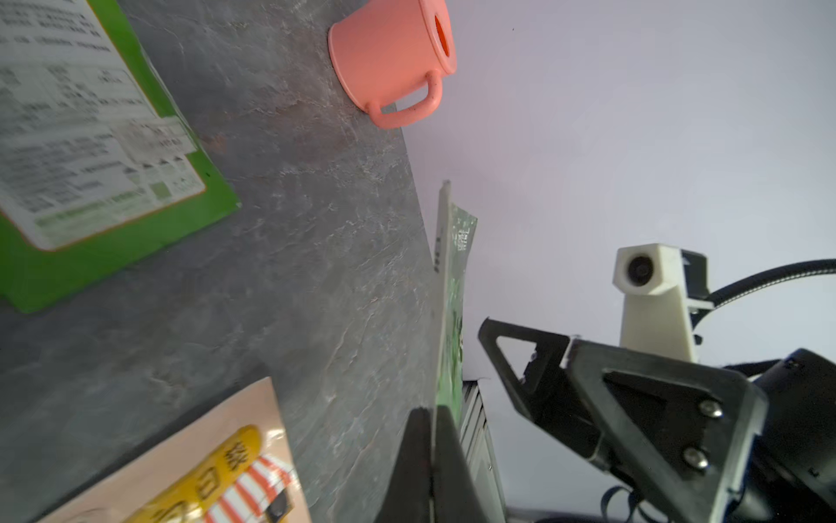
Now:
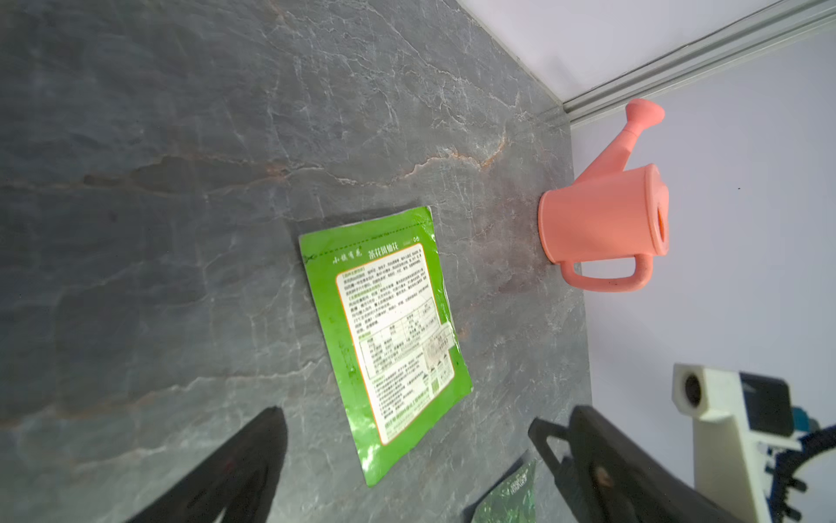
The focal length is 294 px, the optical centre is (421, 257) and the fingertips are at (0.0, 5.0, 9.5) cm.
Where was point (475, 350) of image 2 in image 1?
[245, 170]
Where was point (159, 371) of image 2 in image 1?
out of view
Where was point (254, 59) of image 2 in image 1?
out of view
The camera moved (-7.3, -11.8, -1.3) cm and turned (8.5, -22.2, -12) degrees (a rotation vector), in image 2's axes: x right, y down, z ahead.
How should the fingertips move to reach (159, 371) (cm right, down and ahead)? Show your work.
In image 1: out of view, so can't triangulate
Depth ≈ 12.0 cm
Right of the camera ≈ -10.8 cm
Down from the camera ≈ 4.4 cm
From the fingertips = (right, down, depth) − fingertips = (-10.8, 4.4, 12.0) − (0.0, 5.0, 9.5) = (-10.8, -0.6, 2.5) cm
Between the fingers? no
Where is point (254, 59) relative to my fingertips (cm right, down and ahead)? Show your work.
In image 1: out of view, so can't triangulate
Depth ≈ 15.6 cm
Right of the camera ≈ -8.9 cm
Down from the camera ≈ -9.9 cm
From the fingertips = (right, down, depth) − fingertips = (-8.9, -9.9, 15.6) − (0.0, 5.0, 9.5) = (-8.9, -14.9, 6.1) cm
Between the fingers? no
